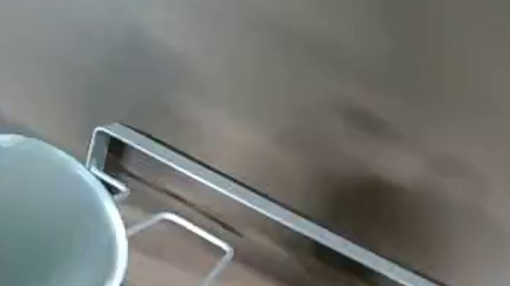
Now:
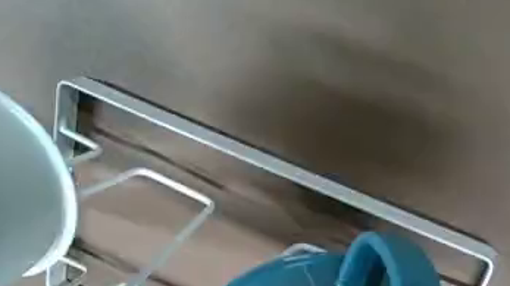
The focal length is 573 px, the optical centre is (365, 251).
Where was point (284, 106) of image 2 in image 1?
[305, 168]
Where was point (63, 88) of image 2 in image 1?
[99, 134]
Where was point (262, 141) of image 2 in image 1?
[281, 197]
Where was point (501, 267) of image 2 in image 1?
out of view
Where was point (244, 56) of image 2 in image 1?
[273, 121]
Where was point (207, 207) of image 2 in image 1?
[228, 254]
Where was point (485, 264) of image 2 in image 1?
out of view
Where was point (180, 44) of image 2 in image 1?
[214, 105]
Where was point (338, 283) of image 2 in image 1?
out of view
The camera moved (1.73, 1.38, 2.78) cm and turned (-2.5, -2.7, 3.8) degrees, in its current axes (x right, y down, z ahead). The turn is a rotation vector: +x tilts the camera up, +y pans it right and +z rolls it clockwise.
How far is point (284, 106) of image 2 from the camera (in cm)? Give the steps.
Match in image 1: (305, 168)
Lens distortion: small
With the camera's turn undone = (305, 168) rotated by (2.5, 2.7, -3.8) degrees = (326, 146)
Parallax in x = 326 − 284 = 42 px
Pixels from centre = 326 − 365 = -39 px
Depth = (focal length × move right − pixels from centre × move ahead) / parallax = (573 × 1.73 − (-39) × 2.78) / 42 = (991.29 − (-108.42)) / 42 = 1099.71 / 42 = 26.2 cm
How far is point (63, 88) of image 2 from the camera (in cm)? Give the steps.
Match in image 1: (99, 134)
Lens distortion: small
With the camera's turn undone = (99, 134) rotated by (2.5, 2.7, -3.8) degrees = (121, 127)
Parallax in x = 121 − 63 = 58 px
Pixels from centre = 121 − 365 = -244 px
Depth = (focal length × move right − pixels from centre × move ahead) / parallax = (573 × 1.73 − (-244) × 2.78) / 58 = (991.29 − (-678.32)) / 58 = 1669.61 / 58 = 28.8 cm
